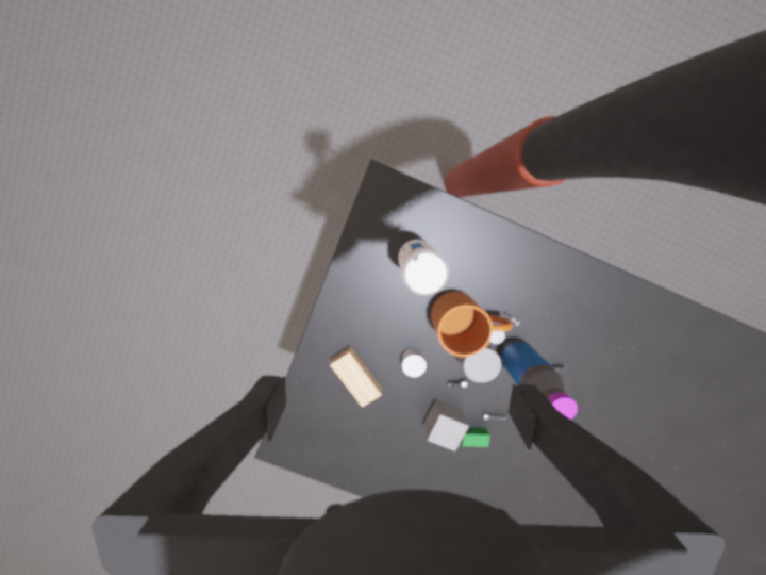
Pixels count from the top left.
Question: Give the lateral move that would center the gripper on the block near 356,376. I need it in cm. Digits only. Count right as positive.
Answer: -4.6

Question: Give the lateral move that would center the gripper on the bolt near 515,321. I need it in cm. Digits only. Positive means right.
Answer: 19.6

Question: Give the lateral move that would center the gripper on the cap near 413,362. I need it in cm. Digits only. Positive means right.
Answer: 3.9

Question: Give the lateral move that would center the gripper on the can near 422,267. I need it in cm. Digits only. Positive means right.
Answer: 3.8

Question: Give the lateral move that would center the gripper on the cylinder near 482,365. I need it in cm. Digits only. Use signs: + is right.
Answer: 13.6

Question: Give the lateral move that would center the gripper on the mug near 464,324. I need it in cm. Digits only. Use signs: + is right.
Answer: 11.9

